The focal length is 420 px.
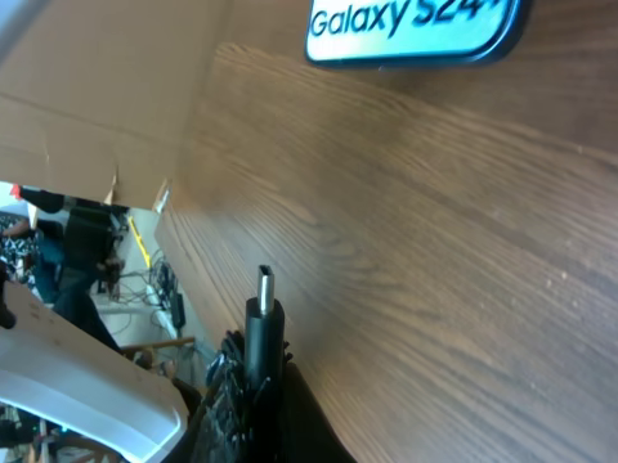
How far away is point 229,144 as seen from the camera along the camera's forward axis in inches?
27.23

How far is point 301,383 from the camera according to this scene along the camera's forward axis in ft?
0.260

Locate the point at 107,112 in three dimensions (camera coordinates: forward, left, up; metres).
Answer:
(0.741, 0.373, 0.221)

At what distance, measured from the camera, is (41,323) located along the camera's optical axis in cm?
26.0

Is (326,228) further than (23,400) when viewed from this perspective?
Yes

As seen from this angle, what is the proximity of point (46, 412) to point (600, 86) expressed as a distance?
0.447 m

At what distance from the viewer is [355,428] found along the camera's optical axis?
0.413 meters

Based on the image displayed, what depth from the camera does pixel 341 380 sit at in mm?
436

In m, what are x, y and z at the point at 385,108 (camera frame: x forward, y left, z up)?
(0.448, -0.080, 0.130)

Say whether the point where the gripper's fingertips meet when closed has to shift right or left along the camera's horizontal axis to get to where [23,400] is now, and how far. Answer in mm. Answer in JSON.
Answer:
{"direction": "left", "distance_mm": 180}

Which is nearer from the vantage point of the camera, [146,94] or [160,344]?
[146,94]

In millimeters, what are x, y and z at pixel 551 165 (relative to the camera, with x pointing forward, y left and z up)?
(320, -176, 48)

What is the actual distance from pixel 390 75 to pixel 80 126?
1.882ft

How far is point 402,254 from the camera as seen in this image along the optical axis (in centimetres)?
40.4

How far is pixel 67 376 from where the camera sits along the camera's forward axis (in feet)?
0.896

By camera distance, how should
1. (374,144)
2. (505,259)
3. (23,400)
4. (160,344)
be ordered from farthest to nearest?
(160,344)
(374,144)
(505,259)
(23,400)

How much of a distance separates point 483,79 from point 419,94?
6.4 centimetres

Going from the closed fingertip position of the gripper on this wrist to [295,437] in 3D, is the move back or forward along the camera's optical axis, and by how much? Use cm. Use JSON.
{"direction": "back", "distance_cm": 3.4}

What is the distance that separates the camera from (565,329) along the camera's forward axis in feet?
0.976

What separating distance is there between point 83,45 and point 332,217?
21.47 inches

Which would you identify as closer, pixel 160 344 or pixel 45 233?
pixel 160 344

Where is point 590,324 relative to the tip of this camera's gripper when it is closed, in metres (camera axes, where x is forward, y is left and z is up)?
(0.194, -0.192, -0.027)

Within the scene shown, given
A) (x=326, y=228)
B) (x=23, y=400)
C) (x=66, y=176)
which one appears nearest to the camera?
(x=23, y=400)

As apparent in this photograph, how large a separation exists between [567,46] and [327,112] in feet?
0.835

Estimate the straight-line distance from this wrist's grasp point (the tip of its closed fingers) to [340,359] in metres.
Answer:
0.363

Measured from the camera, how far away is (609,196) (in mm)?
291

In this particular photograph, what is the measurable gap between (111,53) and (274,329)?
785mm
